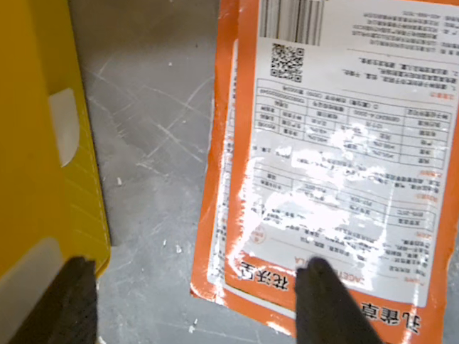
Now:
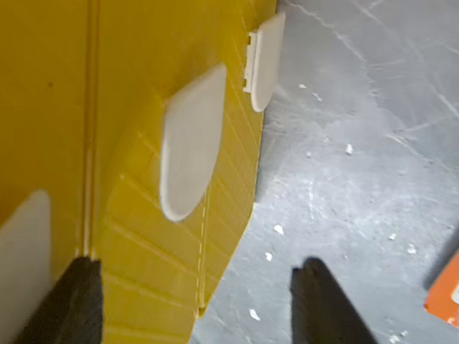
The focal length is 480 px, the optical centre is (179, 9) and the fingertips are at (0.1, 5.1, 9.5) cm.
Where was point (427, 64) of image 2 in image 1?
[143, 103]
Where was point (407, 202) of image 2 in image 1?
[164, 212]
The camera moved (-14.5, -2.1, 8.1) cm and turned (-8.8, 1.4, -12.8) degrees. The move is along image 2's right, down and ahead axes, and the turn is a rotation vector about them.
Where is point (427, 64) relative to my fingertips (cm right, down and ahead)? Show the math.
Same point in image 1: (143, 103)
Lens distortion: small
With the camera's turn undone = (143, 103) rotated by (8.8, -1.4, 12.8) degrees = (120, 17)
Disparity in x = 120 - 427 = -307 px
Pixels from centre = 120 - 179 = -59 px
Depth = (focal length · move right - pixels from centre · move ahead) / disparity = (480 · (-14.5) - (-59) · 8.1) / (-307) = (-6960 - (-477.9)) / (-307) = -6482.1 / (-307) = 21.1 cm
Right of the camera = (x - centre x) · depth / focal length = (427 - 179) · 21.1 / 480 = 10.9 cm
Down from the camera = (y - centre y) · depth / focal length = (64 - 9) · 21.1 / 480 = 2.4 cm
From the fingertips = (right, down, depth) - fingertips = (10.9, 2.4, 21.1) - (0.1, 5.1, 9.5) = (10.8, -2.7, 11.6) cm
If I closed now, would that point be between the fingertips? no
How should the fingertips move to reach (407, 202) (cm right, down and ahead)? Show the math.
Same point in image 1: (164, 212)
Lens distortion: small
With the camera's turn undone = (164, 212) rotated by (8.8, -1.4, 12.8) degrees = (119, 122)
Disparity in x = 119 - 407 = -288 px
Pixels from centre = 119 - 179 = -60 px
Depth = (focal length · move right - pixels from centre · move ahead) / disparity = (480 · (-14.5) - (-60) · 8.1) / (-288) = (-6960 - (-486)) / (-288) = -6474 / (-288) = 22.5 cm
Right of the camera ≈ 10.7 cm
Down from the camera ≈ 8.5 cm
From the fingertips = (right, down, depth) - fingertips = (10.7, 8.5, 22.5) - (0.1, 5.1, 9.5) = (10.6, 3.4, 13.0) cm
If I closed now, would that point be between the fingertips? no
